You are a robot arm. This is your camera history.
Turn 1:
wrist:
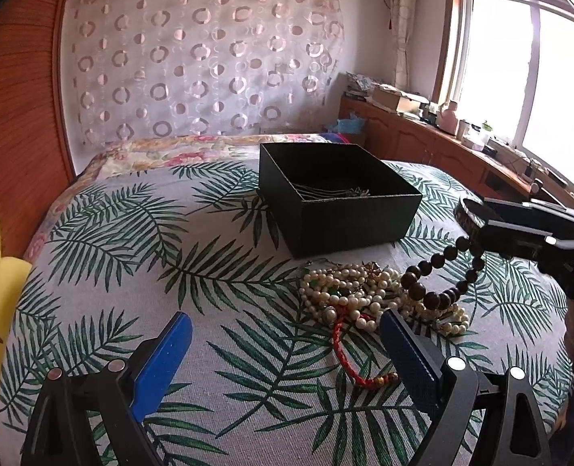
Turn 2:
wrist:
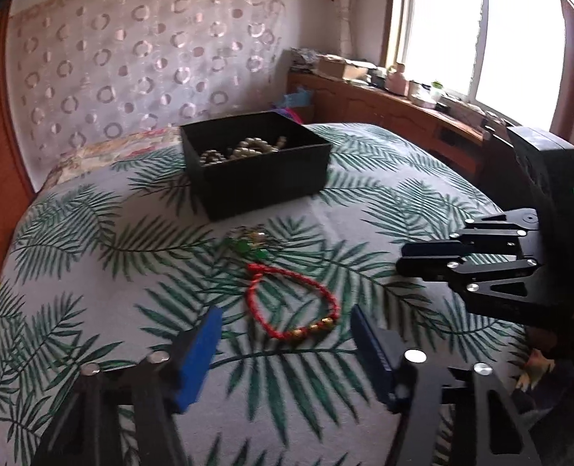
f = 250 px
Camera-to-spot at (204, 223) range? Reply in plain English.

The estimated depth of the spot at (204, 223) from the camera is 215 mm.

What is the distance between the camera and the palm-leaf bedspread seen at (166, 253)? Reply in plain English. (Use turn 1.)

The palm-leaf bedspread seen at (166, 253) is at a depth of 197 mm.

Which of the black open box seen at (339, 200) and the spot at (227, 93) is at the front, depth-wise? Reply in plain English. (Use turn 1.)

The black open box seen at (339, 200) and the spot at (227, 93) differ in depth, and the closer of them is the black open box seen at (339, 200).

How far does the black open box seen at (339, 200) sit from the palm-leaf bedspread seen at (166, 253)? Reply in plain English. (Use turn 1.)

The distance separating the palm-leaf bedspread seen at (166, 253) and the black open box seen at (339, 200) is roughly 150 mm.

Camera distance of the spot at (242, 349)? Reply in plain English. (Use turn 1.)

The depth of the spot at (242, 349) is 140 mm.

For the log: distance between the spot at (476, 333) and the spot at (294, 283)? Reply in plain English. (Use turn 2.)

Between the spot at (476, 333) and the spot at (294, 283), the distance is 155 mm.

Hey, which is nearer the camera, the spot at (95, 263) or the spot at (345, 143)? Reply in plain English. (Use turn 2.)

Of the spot at (95, 263) and the spot at (345, 143), nearest the camera position is the spot at (95, 263).

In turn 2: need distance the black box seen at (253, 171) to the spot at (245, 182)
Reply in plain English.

The spot at (245, 182) lies at a distance from the black box seen at (253, 171) of about 12 mm.

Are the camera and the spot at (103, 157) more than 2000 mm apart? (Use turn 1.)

no

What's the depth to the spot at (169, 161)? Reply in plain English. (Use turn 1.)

By my estimate, the spot at (169, 161) is 1020 mm from the camera.

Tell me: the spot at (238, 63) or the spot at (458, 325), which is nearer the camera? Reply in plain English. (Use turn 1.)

Comparing the spot at (238, 63) and the spot at (458, 325), the smaller distance from the camera belongs to the spot at (458, 325).

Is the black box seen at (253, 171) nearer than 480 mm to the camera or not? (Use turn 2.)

yes

